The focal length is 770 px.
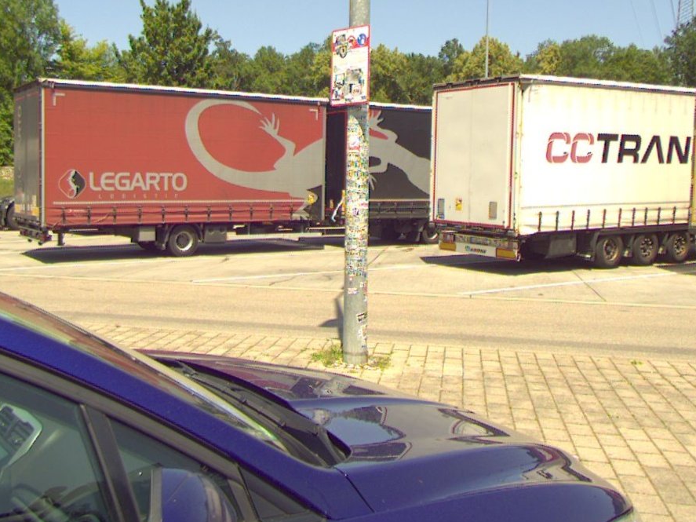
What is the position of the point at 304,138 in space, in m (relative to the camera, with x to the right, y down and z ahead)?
(-1.21, -3.18, 20.72)

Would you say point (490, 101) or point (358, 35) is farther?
point (490, 101)

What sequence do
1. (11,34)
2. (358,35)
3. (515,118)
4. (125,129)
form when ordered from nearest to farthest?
(358,35), (515,118), (125,129), (11,34)

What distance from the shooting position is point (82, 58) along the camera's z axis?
136 ft

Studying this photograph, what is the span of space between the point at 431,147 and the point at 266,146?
14.8 feet

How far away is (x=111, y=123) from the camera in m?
17.3

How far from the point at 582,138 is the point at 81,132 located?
1119cm

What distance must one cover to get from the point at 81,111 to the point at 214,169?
3.66m

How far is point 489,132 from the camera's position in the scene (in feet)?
54.4

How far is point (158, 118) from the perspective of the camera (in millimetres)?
18080

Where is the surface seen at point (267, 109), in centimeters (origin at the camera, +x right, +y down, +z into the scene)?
(-212, -380, 1994)

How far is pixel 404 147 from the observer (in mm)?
22869

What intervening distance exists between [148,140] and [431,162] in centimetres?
670

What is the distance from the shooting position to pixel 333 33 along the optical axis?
6545 millimetres

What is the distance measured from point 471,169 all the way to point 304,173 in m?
5.33

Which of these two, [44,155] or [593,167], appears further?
[593,167]

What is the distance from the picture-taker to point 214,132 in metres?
19.1

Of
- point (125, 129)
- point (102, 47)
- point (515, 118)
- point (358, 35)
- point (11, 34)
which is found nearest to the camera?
point (358, 35)

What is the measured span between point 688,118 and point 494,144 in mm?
3996

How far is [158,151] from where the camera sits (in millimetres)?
18188

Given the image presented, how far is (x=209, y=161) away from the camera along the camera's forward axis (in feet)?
62.4

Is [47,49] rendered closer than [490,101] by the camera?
No

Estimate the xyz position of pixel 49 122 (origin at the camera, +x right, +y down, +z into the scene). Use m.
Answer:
(-6.67, -2.97, 16.50)
